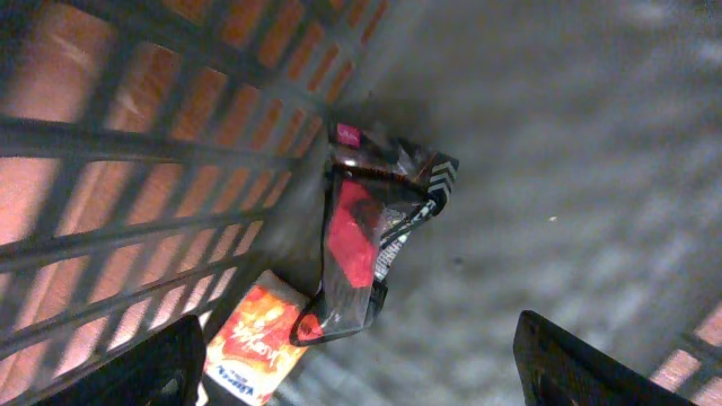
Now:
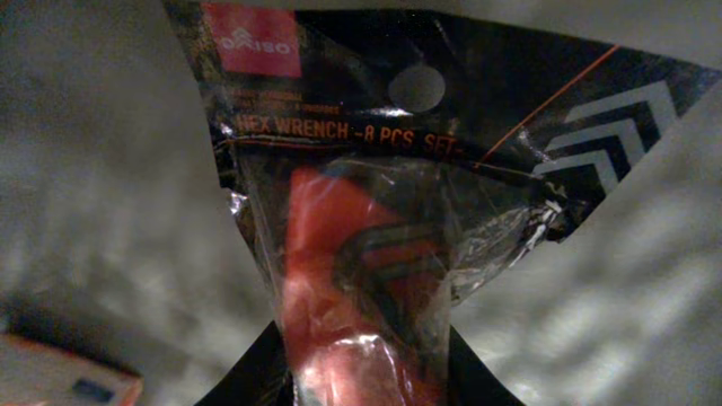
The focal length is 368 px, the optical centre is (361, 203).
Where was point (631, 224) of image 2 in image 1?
[593, 259]
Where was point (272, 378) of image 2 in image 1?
on the gripper
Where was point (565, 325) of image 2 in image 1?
[560, 314]
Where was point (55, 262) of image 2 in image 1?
[307, 244]
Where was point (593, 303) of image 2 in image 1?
[576, 303]
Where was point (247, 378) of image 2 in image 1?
on the gripper
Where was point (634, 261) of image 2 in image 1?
[597, 280]
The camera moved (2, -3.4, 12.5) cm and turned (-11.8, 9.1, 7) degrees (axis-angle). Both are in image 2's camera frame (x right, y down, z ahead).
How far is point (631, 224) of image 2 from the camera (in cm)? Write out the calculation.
Match in image 1: (593, 259)
Lens distortion: small
Corrected for the turn = (593, 259) rotated by (11.8, -9.1, -7) degrees = (518, 158)
Parallax in x = 518 - 631 = -113 px
Pixels from centre = 518 - 361 = 157 px
Depth = (focal length · move right - pixels from centre · move ahead) / parallax = (368 · 2 - 157 · 12.5) / (-113) = (736 - 1962.5) / (-113) = -1226.5 / (-113) = 10.9 cm
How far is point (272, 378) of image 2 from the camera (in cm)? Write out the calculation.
Match in image 1: it moves with the camera, so can't triangulate
Depth by eye ≈ 6.8 cm
